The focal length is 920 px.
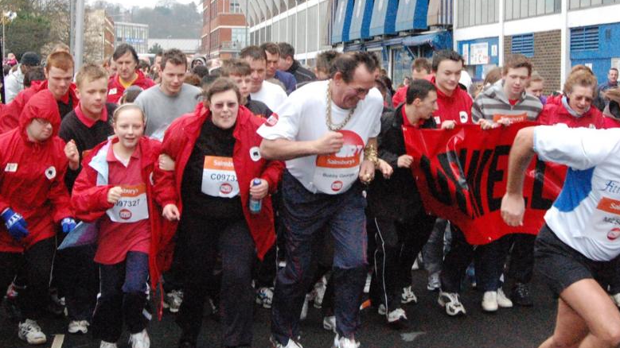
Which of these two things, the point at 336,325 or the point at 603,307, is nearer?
the point at 603,307

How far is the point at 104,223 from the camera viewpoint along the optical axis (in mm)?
6497

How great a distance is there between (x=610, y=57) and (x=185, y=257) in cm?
2091

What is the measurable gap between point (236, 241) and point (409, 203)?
1629mm

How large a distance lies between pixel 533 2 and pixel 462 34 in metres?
6.20

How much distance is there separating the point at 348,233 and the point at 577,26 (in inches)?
885

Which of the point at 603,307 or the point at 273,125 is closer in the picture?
the point at 603,307

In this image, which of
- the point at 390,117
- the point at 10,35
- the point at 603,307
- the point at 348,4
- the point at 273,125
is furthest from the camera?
the point at 348,4

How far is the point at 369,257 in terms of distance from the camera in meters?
7.95

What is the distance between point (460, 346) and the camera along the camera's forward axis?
22.0 feet

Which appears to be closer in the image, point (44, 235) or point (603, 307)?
point (603, 307)

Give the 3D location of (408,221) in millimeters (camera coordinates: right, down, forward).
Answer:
(771, 370, 7193)

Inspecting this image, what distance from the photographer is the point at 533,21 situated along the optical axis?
29357 mm

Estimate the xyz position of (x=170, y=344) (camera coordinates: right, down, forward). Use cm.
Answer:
(-103, 126, 690)

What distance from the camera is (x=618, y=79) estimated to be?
78.1 ft

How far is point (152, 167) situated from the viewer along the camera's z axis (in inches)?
253

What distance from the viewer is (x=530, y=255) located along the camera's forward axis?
26.3 ft

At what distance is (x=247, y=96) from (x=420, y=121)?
60.8 inches

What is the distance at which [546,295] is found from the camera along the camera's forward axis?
328 inches

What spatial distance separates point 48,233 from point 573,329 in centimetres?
397

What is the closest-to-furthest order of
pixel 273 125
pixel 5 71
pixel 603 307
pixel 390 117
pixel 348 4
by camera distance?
pixel 603 307 < pixel 273 125 < pixel 390 117 < pixel 5 71 < pixel 348 4

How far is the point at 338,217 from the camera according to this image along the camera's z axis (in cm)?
618

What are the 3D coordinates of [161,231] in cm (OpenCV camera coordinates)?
(-103, 40, 643)
